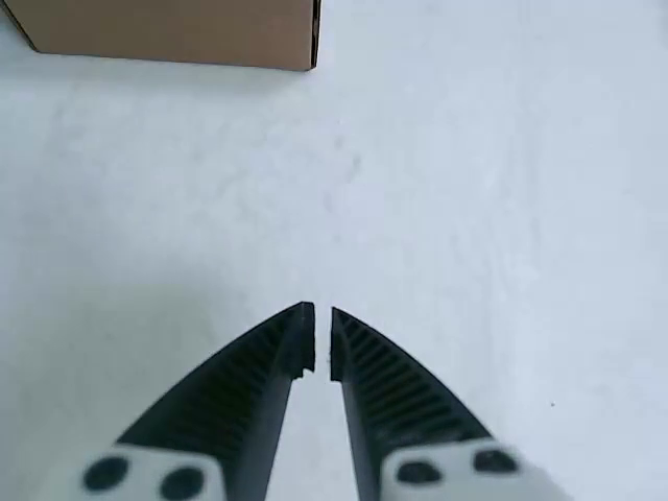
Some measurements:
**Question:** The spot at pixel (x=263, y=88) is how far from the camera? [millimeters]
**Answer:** Roughly 249 millimetres.

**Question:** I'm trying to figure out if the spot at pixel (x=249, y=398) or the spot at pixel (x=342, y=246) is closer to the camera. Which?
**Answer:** The spot at pixel (x=249, y=398) is closer to the camera.

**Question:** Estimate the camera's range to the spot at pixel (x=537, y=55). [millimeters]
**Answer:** 269 millimetres or so.

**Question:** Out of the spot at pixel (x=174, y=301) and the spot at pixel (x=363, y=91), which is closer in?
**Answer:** the spot at pixel (x=174, y=301)

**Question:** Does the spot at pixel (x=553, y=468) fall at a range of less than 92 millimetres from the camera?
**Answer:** no

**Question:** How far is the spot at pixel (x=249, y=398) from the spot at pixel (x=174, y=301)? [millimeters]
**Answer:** It's about 127 millimetres.

